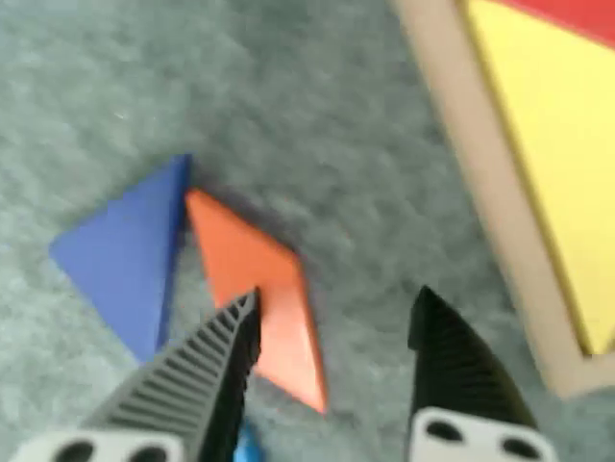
The 3D distance between the point at [440, 205] and the point at [45, 178] comes to 0.107 m.
The camera is separated from the blue triangle @ [123, 256] by 0.116 m.
The z-distance from the camera to the orange parallelogram @ [265, 293] is 0.121 m.
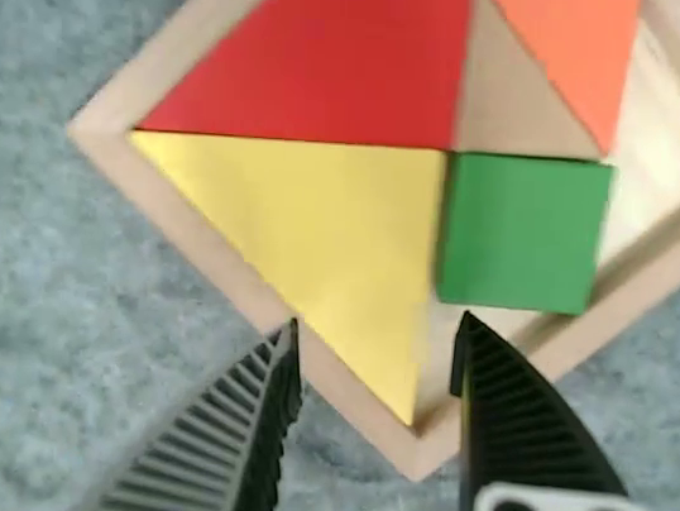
The 3D distance between the point at [72, 435] and the orange triangle @ [569, 28] comes to 0.161 m.
The camera is separated from the yellow triangle @ [321, 223] by 0.133 m.
The z-distance from the camera to the orange triangle @ [569, 28] is 0.121 m.
